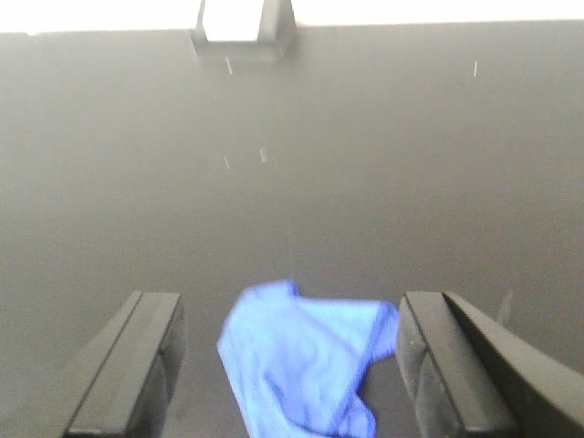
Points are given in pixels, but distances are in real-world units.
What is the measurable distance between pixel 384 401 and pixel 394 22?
56.8 centimetres

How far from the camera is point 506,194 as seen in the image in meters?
0.456

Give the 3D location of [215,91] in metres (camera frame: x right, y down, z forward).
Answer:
(-0.115, -0.170, 0.689)

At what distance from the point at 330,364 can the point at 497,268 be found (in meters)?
0.172

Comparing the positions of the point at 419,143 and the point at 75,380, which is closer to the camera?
the point at 75,380

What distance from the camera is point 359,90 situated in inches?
24.63

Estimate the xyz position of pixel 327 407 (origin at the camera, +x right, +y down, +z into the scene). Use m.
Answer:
(0.026, 0.149, 0.332)

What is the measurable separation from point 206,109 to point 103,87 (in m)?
0.223

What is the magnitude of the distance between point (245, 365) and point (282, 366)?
33 millimetres

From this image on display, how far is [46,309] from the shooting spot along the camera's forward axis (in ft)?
1.516

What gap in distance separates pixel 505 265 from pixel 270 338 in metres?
0.216

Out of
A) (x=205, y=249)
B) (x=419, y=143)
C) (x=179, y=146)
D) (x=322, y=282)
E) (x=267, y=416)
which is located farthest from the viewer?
(x=179, y=146)

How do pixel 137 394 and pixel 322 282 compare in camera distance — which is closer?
pixel 137 394

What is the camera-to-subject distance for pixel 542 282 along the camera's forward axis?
385 millimetres

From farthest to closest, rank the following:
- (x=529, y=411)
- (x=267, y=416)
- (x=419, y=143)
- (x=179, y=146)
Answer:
(x=179, y=146) → (x=419, y=143) → (x=267, y=416) → (x=529, y=411)

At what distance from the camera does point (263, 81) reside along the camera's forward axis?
687 mm

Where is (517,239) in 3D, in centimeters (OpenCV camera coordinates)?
(20.7, 3.3, 41.8)

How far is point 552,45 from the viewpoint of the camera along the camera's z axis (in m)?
0.619

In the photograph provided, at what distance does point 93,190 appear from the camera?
1.897 feet

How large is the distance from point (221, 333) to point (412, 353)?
333 mm

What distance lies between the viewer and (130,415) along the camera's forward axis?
0.243 ft

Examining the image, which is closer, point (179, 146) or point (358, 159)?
point (358, 159)

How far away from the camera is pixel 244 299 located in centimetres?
42.4
